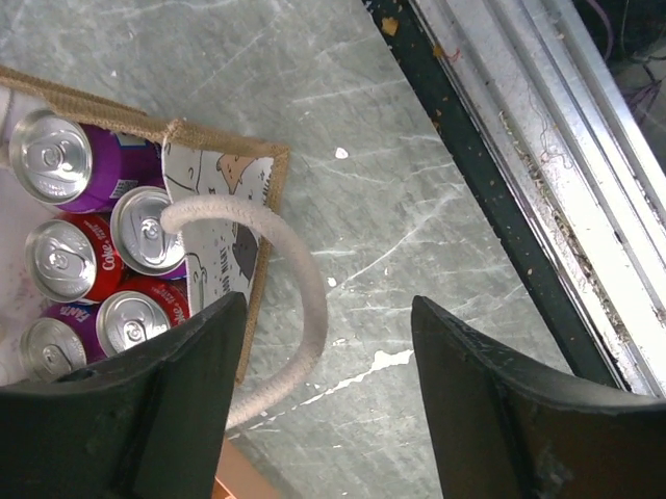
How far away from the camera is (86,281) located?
10.07 inches

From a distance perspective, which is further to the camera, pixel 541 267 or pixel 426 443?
pixel 426 443

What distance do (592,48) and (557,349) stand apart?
0.224 meters

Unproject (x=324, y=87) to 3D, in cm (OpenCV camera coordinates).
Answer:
(-0.6, -13.1, 32.5)

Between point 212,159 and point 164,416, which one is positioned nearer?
point 164,416

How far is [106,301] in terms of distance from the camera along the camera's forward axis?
25.3 cm

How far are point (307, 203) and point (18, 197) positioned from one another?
0.196 m

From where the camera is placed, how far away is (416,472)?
0.355 m

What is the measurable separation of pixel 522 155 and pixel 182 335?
28.8 cm

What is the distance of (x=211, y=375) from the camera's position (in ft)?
0.367

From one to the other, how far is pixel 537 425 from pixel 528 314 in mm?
282

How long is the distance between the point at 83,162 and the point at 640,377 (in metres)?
0.414

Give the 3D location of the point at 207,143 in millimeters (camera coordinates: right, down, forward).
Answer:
(-70, -61, 228)

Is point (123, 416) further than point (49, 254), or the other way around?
point (49, 254)

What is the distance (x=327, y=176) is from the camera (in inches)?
13.14

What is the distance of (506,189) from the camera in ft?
1.076

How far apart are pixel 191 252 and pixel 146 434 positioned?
0.130m

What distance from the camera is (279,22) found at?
1.064ft

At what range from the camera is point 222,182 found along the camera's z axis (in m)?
0.249

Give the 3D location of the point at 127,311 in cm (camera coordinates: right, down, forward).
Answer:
(-12.8, 3.7, 25.4)

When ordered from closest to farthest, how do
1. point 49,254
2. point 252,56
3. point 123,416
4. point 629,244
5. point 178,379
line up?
point 123,416 → point 178,379 → point 49,254 → point 629,244 → point 252,56

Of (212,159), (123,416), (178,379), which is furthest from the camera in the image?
(212,159)

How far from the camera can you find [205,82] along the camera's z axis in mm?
343
